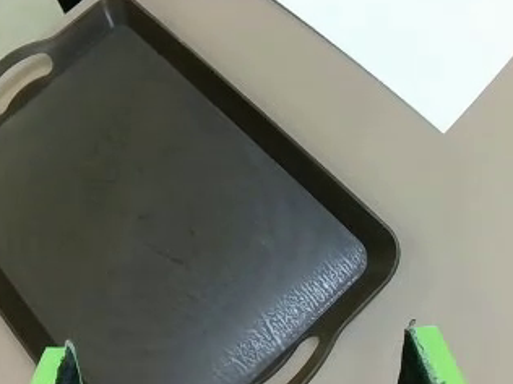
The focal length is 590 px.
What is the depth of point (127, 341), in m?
0.481
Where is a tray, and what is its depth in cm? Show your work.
Location: (135, 216)
Endpoints: (29, 354), (257, 110)
Size in the image = √((257 - 29)² + (354 - 110)²) = 334 px
True size ≈ 29.1 cm
Distance = focal length · true size / size in the image = 590 · 29.1 / 334 = 51.4 cm
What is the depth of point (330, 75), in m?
0.547
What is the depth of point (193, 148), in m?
0.536
